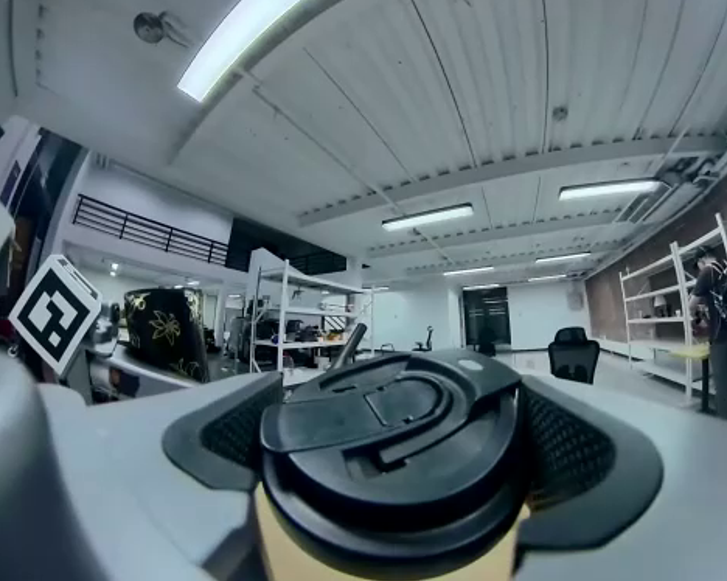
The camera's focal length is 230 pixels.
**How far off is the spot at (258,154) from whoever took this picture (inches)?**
78.4 inches

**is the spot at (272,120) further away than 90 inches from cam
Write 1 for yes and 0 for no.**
0

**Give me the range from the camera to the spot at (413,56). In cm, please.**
98.7 centimetres

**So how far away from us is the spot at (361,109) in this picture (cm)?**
145.8 centimetres

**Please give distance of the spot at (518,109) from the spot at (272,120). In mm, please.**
1925 millimetres

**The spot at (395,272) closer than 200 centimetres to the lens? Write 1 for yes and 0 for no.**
0

